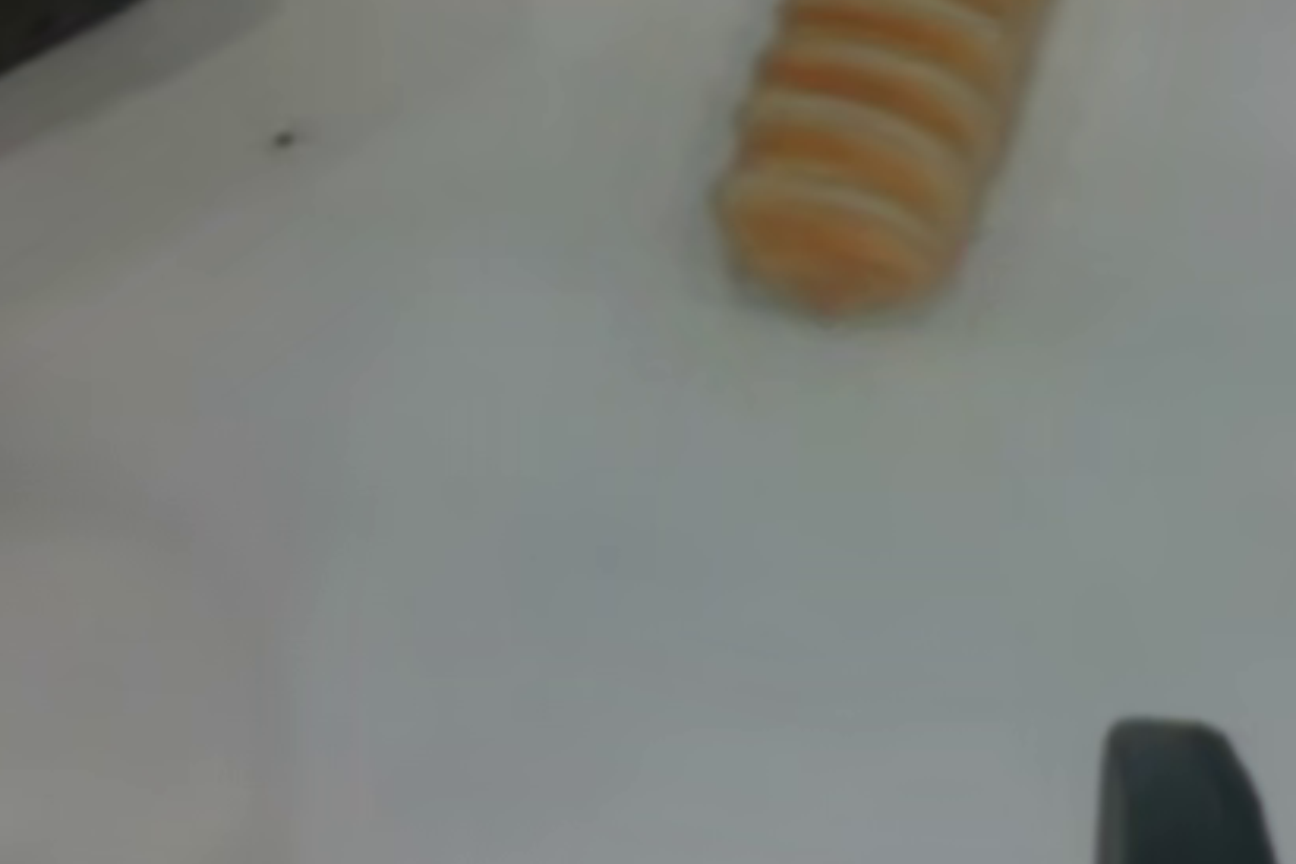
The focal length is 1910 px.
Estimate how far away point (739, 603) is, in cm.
45.3
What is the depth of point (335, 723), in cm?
44.6
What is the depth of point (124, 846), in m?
0.438
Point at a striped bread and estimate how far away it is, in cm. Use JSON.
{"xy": [878, 115], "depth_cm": 45.1}
